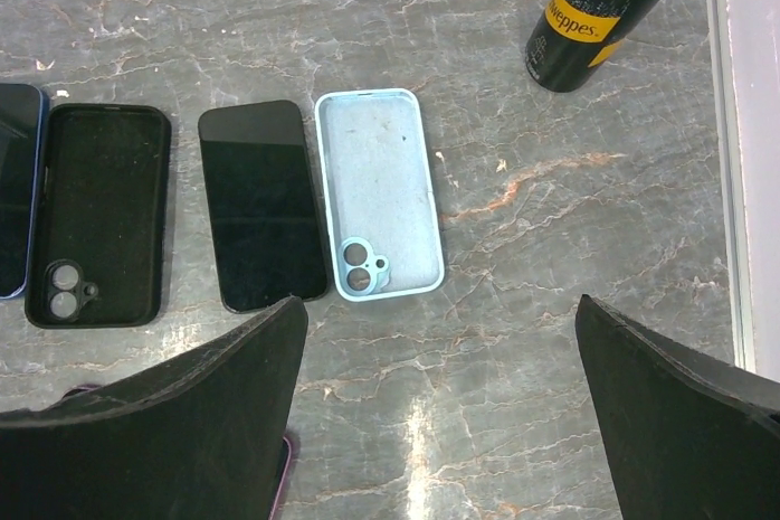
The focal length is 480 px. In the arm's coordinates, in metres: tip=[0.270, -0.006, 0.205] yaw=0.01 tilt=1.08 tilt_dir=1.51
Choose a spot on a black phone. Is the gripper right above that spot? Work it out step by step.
Black phone: at (263, 205)
Where the gripper would land: (409, 331)
Error right in the image ≈ -0.102 m
Error up in the image ≈ 0.086 m
Image right, in the arm's axes = (cos(yaw), sin(yaw)) = (cos(0.01), sin(0.01)) = (1.000, 0.010)
Image up, in the arm's axes = (-sin(yaw), cos(yaw)) = (-0.010, 1.000)
Move = error right × image right + error up × image up = -0.102 × (1.000, 0.010) + 0.086 × (-0.010, 1.000) = (-0.103, 0.085) m
Goal = tip + move = (0.270, -0.006) + (-0.103, 0.085) = (0.167, 0.079) m
Distance to move = √((-0.103)² + 0.085²) = 0.134 m
Lined up (within 0.02 m)? 0.134 ≥ 0.02, so no
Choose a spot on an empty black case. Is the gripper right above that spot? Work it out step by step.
Empty black case: at (98, 213)
Where the gripper would land: (409, 331)
Error right in the image ≈ -0.209 m
Error up in the image ≈ 0.079 m
Image right, in the arm's axes = (cos(yaw), sin(yaw)) = (cos(0.01), sin(0.01)) = (1.000, 0.010)
Image up, in the arm's axes = (-sin(yaw), cos(yaw)) = (-0.010, 1.000)
Move = error right × image right + error up × image up = -0.209 × (1.000, 0.010) + 0.079 × (-0.010, 1.000) = (-0.210, 0.077) m
Goal = tip + move = (0.270, -0.006) + (-0.210, 0.077) = (0.060, 0.071) m
Distance to move = √((-0.210)² + 0.077²) = 0.224 m
Lined up (within 0.02 m)? 0.224 ≥ 0.02, so no
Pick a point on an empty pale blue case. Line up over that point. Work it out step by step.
Empty pale blue case: at (378, 190)
Where the gripper would land: (409, 331)
Error right in the image ≈ -0.023 m
Error up in the image ≈ 0.100 m
Image right, in the arm's axes = (cos(yaw), sin(yaw)) = (cos(0.01), sin(0.01)) = (1.000, 0.010)
Image up, in the arm's axes = (-sin(yaw), cos(yaw)) = (-0.010, 1.000)
Move = error right × image right + error up × image up = -0.023 × (1.000, 0.010) + 0.100 × (-0.010, 1.000) = (-0.024, 0.100) m
Goal = tip + move = (0.270, -0.006) + (-0.024, 0.100) = (0.246, 0.094) m
Distance to move = √((-0.024)² + 0.100²) = 0.103 m
Lined up to begin with (within 0.02 m)? 0.103 ≥ 0.02, so no
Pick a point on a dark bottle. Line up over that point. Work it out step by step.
Dark bottle: at (585, 22)
Where the gripper would land: (409, 331)
Error right in the image ≈ 0.102 m
Error up in the image ≈ 0.184 m
Image right, in the arm's axes = (cos(yaw), sin(yaw)) = (cos(0.01), sin(0.01)) = (1.000, 0.010)
Image up, in the arm's axes = (-sin(yaw), cos(yaw)) = (-0.010, 1.000)
Move = error right × image right + error up × image up = 0.102 × (1.000, 0.010) + 0.184 × (-0.010, 1.000) = (0.100, 0.185) m
Goal = tip + move = (0.270, -0.006) + (0.100, 0.185) = (0.370, 0.179) m
Distance to move = √(0.100² + 0.185²) = 0.210 m
Lined up to begin with (within 0.02 m)? 0.210 ≥ 0.02, so no
